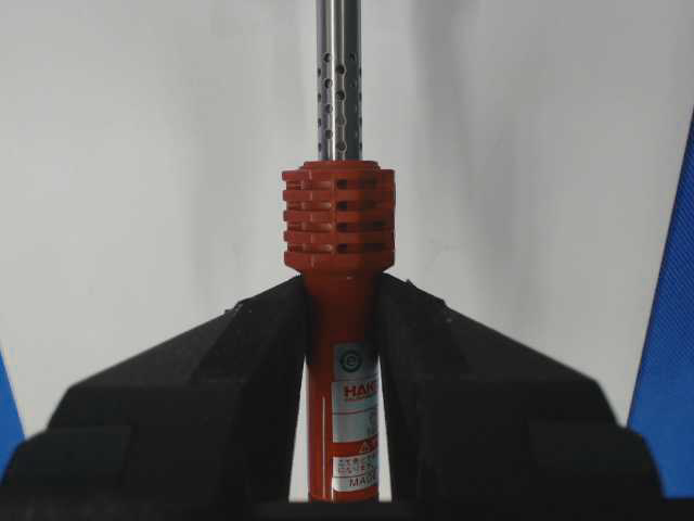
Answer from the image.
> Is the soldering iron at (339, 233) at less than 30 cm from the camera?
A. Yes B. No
A. Yes
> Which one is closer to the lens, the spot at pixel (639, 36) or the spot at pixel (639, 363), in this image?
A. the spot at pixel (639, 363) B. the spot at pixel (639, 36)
B. the spot at pixel (639, 36)
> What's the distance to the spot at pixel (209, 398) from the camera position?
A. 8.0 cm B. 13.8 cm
A. 8.0 cm
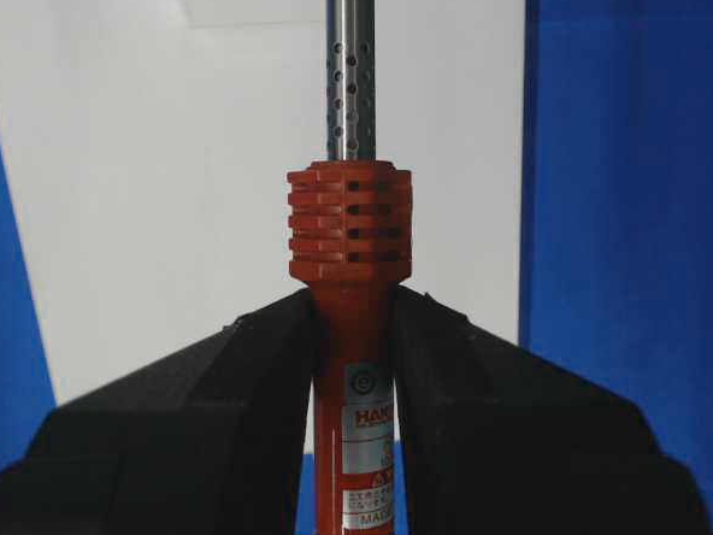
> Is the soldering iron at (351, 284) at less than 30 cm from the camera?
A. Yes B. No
A. Yes
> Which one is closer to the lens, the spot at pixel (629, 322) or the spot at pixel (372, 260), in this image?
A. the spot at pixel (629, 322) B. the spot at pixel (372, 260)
B. the spot at pixel (372, 260)
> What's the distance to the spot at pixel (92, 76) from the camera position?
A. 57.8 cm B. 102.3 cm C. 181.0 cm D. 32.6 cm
D. 32.6 cm
